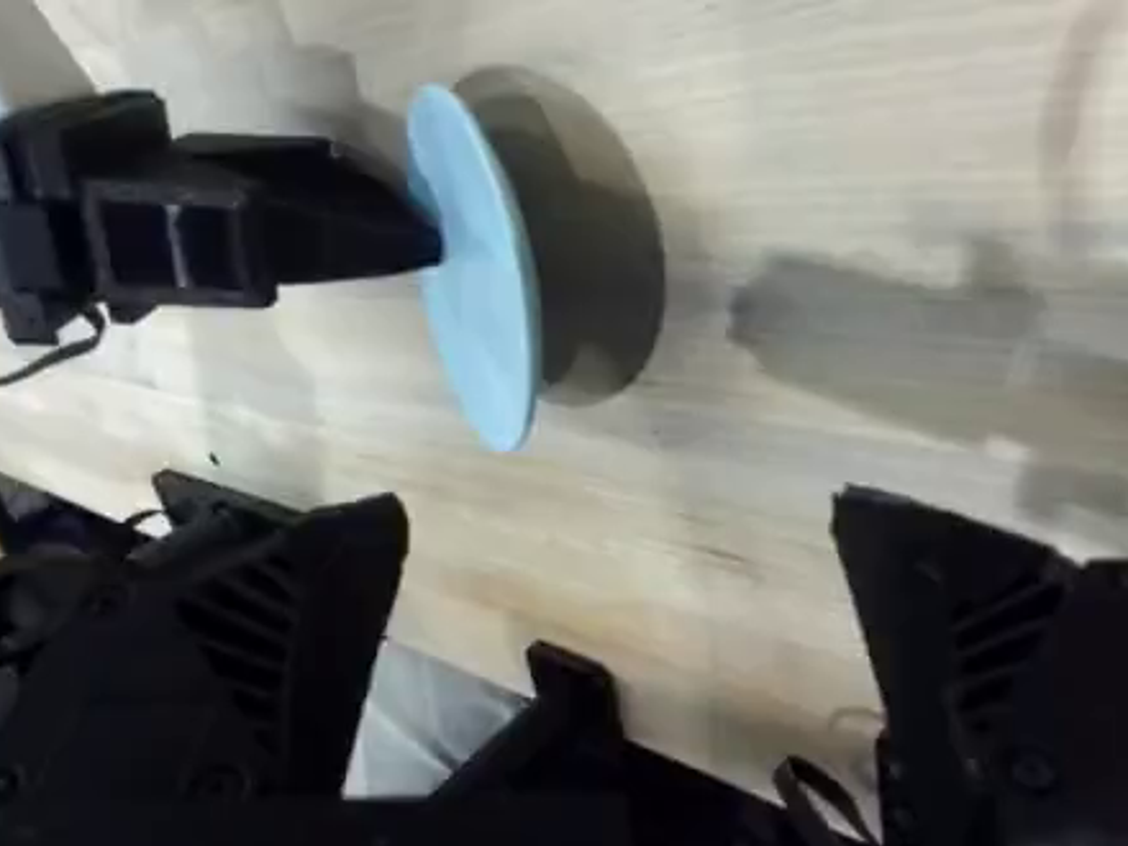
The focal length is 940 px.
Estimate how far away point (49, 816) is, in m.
0.106
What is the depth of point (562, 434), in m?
0.346
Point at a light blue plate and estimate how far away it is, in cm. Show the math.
Location: (480, 290)
Opposite edges: (446, 90), (506, 449)
Size in the image = √((506 − 446)² + (449 − 90)²) = 364 px
Physical size ≈ 10.6 cm
Distance from the camera = focal length × physical size ÷ size in the image = 940 × 10.6 ÷ 364 = 27.4 cm
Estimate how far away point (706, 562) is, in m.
0.328
